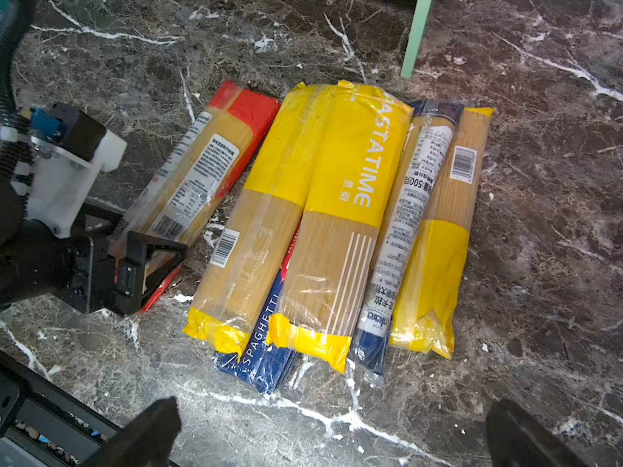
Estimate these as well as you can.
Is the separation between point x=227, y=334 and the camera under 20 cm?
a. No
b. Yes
a
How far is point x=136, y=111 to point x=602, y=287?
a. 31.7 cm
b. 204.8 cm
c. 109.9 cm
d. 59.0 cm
d
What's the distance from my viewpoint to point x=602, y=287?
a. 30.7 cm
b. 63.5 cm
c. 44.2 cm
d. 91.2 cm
a
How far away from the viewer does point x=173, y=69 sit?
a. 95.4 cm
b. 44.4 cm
b
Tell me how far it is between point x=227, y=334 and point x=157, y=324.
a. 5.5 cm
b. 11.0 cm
b
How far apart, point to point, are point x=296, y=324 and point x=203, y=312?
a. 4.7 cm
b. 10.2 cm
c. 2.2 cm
b
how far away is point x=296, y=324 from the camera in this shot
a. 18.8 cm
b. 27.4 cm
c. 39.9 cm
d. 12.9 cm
b
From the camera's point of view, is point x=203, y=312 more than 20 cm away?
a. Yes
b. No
a
